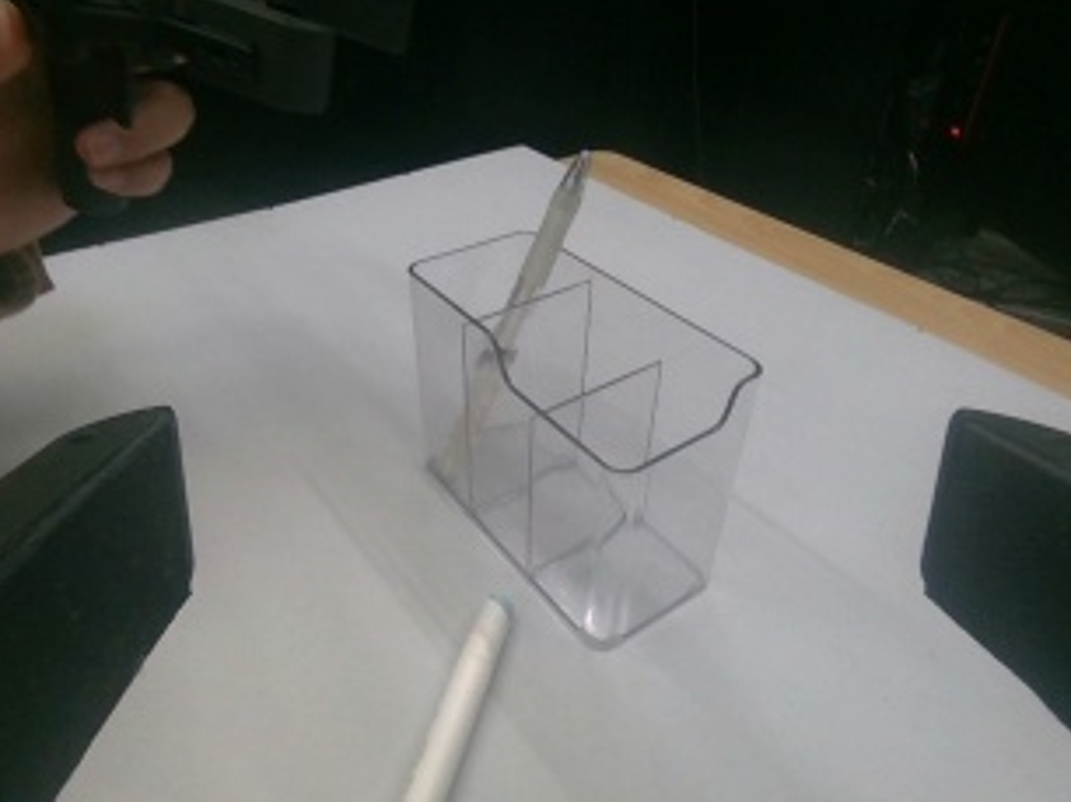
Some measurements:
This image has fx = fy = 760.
[request] What does the organizer measure across, in inches?
[reply] ~6.0 inches
[request] Checking: how far is the white pen seen at column 470, row 681 from my camera right now, in inches?
[reply] ~9.9 inches
[request] What is the distance between the camera and the organizer, in inches?
[reply] ~11.0 inches
